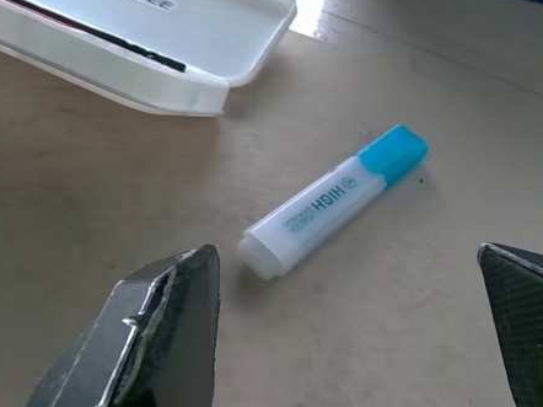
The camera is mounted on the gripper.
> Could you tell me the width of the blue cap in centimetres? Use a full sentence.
A gripper closing on the blue cap needs an opening of about 2.0 cm.
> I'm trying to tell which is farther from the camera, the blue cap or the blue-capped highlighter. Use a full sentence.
Of the blue cap and the blue-capped highlighter, the more distant from the viewpoint is the blue cap.
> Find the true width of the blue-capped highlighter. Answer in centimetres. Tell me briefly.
The width of the blue-capped highlighter is 2.1 cm.
